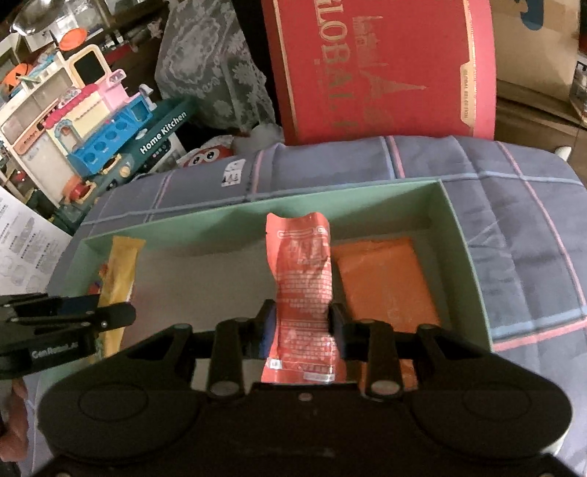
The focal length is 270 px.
Please compare the surface at (323, 316) and the surface at (441, 188) and say which is nearer to the camera.

the surface at (323, 316)

Compute the norm of the vector from the surface at (400, 167) to the surface at (403, 247). A rough figure will do. Don't use digits.

five inches

depth from camera for the surface at (400, 167)
A rough figure will do. Don't use digits.

eleven inches

At what distance from the camera does the surface at (239, 42) appear? A rough figure will do. Don't use digits.

twenty-two inches

How much distance separates the camera from the surface at (403, 247)? A rough figure will do. Don't use digits.

seven inches

What's the z-distance of the surface at (483, 316) from the camera? A rough figure will do. Don't use digits.

five inches

